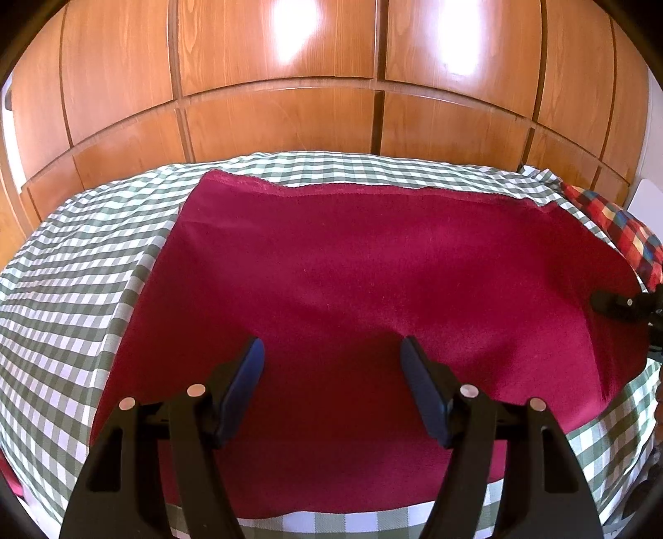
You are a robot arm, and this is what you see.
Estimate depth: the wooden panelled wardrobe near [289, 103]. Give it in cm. 39.4 cm.
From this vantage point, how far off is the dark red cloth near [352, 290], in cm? 14.1 cm.
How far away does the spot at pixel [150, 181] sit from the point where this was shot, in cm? 35.2 cm.
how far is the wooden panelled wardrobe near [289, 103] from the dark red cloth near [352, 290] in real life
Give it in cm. 42.6 cm.
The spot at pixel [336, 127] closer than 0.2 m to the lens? No.
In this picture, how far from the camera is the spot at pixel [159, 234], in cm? 21.3 cm.
